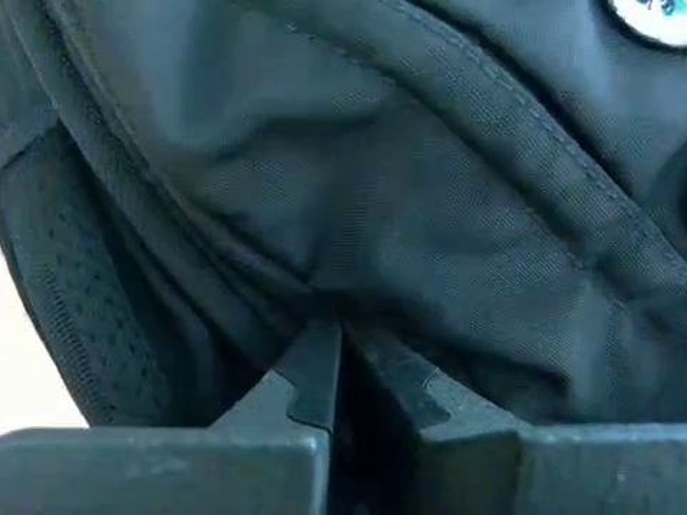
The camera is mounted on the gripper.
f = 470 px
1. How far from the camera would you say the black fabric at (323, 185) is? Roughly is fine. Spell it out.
Ninety-three millimetres.
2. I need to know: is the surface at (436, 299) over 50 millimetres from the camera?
Yes.
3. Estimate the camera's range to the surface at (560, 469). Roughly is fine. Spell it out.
Thirty-six millimetres.
